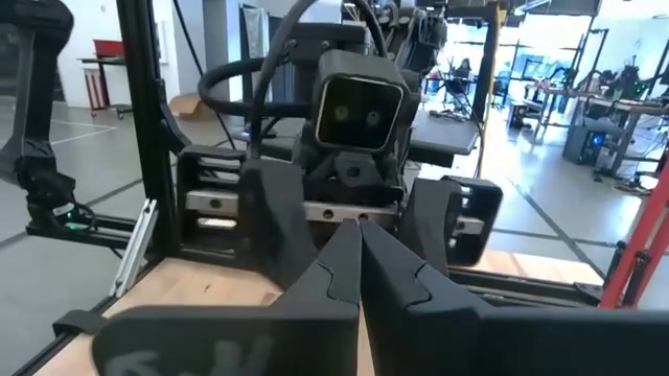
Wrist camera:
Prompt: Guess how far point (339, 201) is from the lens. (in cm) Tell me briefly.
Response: I'd estimate 19.2 cm.

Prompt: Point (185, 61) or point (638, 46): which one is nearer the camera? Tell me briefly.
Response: Closer: point (638, 46)

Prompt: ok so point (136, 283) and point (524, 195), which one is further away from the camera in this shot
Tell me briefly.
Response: Point (524, 195) is further away.

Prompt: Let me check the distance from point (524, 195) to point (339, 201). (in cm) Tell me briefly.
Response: approx 363.8 cm

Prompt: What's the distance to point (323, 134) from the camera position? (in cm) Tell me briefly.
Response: I'd estimate 18.7 cm.

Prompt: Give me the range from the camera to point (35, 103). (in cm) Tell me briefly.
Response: I'd say 58.3 cm.

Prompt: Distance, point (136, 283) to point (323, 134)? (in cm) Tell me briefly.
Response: I get 47.6 cm.

